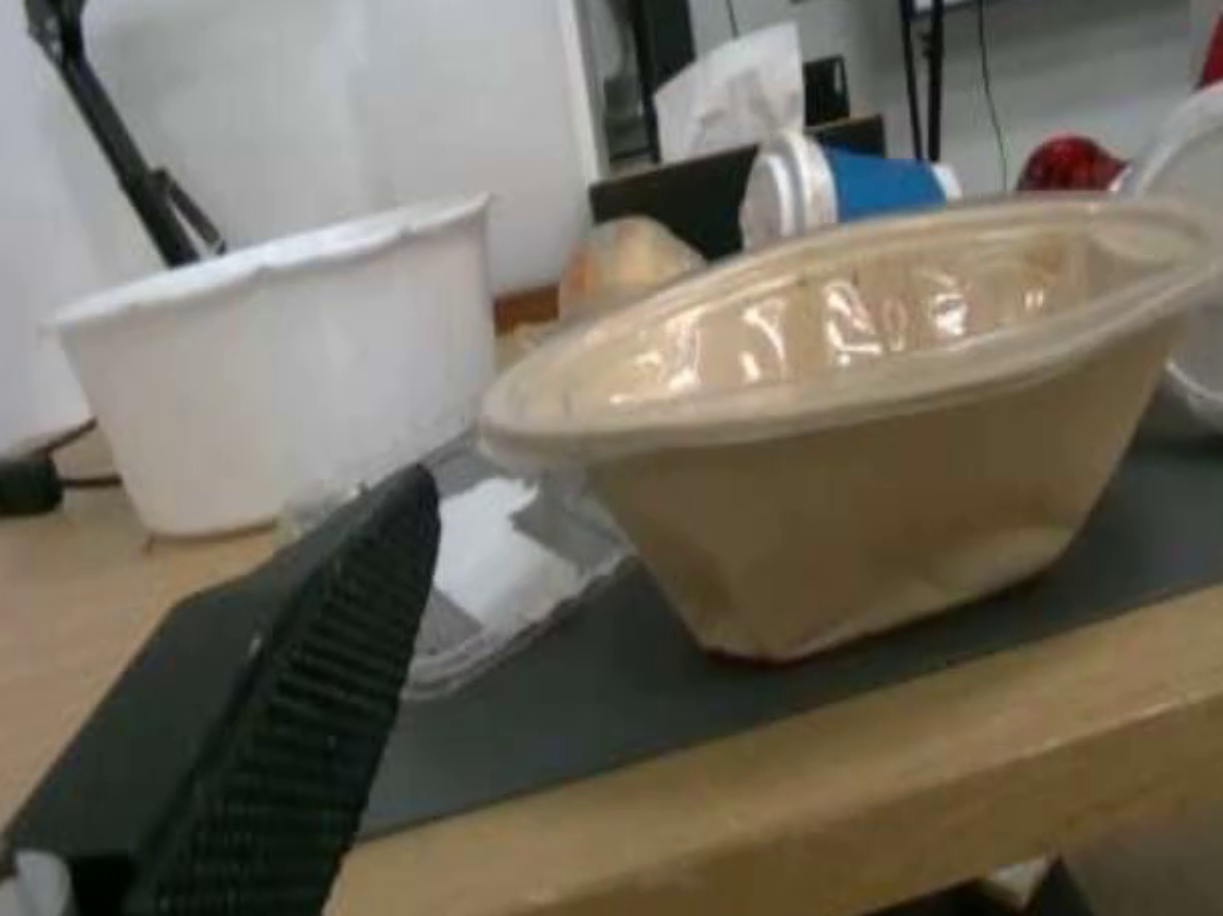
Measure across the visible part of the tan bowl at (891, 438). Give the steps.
Real span: about 11.5 cm
Edges: (822, 231), (948, 608)
Apparent span = sqrt((948 - 822)^2 + (608 - 231)^2) = 397 px
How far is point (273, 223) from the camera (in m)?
0.79
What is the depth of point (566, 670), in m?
0.27
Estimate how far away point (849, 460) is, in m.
0.21
